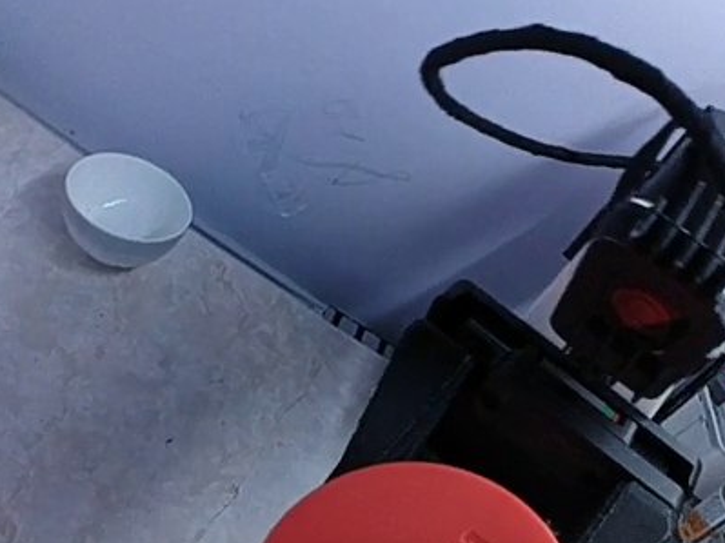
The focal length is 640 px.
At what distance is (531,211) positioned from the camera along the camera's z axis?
2.133 ft

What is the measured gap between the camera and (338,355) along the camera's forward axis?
2.099ft

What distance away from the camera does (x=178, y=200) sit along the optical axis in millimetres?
577

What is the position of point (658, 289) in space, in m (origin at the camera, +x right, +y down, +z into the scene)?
(0.058, 0.004, 0.118)

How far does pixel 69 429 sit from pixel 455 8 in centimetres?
49.0

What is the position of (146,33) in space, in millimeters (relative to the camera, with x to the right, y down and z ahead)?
(-240, -261, 649)

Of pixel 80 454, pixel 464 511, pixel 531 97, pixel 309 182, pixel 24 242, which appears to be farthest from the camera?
pixel 309 182

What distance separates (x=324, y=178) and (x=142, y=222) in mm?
205

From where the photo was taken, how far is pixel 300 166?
686 mm

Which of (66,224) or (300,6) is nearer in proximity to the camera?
(66,224)

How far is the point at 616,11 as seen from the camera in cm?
53.0

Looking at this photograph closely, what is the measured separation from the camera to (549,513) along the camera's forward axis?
176mm

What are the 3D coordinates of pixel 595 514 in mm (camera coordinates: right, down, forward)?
(61, 64, 153)

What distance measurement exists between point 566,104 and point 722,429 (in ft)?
1.62

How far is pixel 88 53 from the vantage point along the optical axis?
0.68 metres

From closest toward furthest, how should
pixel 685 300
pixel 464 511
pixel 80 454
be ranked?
pixel 464 511 → pixel 685 300 → pixel 80 454

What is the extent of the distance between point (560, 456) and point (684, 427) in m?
0.77

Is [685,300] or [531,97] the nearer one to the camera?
[685,300]

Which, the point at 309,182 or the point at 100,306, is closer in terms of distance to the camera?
the point at 100,306

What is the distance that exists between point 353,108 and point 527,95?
0.577 feet

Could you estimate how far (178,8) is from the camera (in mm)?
626

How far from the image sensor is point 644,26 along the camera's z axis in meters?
0.53

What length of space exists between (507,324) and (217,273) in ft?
1.58
